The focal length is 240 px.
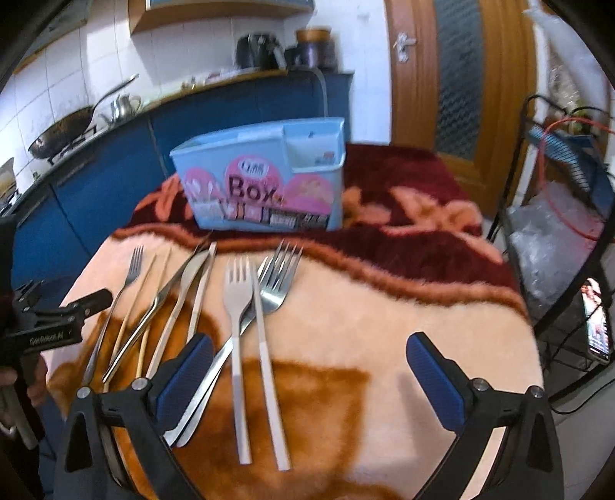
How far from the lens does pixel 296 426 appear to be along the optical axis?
111 millimetres

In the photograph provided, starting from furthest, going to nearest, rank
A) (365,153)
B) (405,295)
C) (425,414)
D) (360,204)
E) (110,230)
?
(110,230), (365,153), (360,204), (405,295), (425,414)

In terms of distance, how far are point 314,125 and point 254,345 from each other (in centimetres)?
22.2

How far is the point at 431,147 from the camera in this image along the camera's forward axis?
1.150 meters

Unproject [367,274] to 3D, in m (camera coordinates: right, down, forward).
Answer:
(0.050, 0.020, 0.195)

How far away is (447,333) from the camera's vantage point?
0.144 metres

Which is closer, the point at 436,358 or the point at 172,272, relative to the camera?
the point at 436,358

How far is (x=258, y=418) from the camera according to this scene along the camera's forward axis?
0.380ft

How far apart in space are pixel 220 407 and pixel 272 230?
18.6 centimetres

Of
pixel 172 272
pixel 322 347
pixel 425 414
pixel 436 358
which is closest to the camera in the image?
pixel 436 358

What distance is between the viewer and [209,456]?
0.094 meters

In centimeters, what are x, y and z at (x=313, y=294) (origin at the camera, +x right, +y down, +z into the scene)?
(0.5, 3.5, 18.6)

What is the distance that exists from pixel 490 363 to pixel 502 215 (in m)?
0.408

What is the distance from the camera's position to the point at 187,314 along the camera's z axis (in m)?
0.181

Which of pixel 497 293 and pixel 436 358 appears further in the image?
pixel 497 293

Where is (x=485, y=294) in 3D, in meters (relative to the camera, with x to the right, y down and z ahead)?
(0.157, 0.036, 0.161)

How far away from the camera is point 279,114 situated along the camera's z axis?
3.177 feet

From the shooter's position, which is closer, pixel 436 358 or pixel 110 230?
pixel 436 358

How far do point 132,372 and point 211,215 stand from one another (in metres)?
0.195

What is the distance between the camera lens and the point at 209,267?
0.217m

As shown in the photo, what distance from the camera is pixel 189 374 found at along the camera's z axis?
0.076m

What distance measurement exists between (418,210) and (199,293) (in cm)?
26.1

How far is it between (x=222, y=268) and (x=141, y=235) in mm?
185
